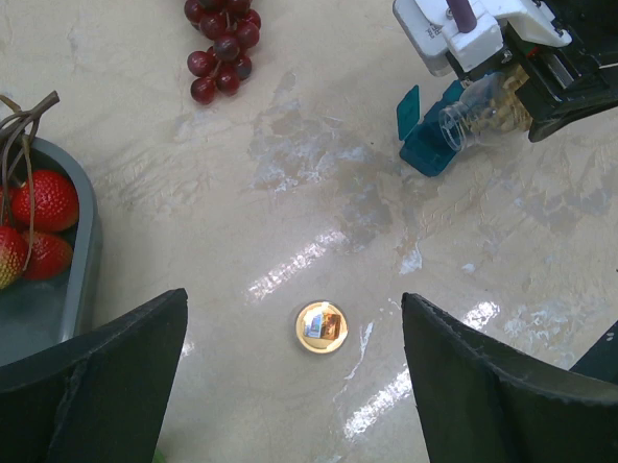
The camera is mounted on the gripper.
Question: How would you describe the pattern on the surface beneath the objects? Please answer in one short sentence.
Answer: The surface has a mottled, marble-like pattern in beige and grey tones.

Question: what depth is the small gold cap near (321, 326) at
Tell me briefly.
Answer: 291 millimetres.

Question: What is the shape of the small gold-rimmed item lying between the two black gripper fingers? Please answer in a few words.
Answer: Round and disc-like.

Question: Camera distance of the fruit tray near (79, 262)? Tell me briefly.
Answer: Roughly 243 millimetres from the viewpoint.

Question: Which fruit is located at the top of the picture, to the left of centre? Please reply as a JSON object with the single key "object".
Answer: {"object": "grapes"}

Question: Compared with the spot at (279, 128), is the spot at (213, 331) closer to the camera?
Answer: yes

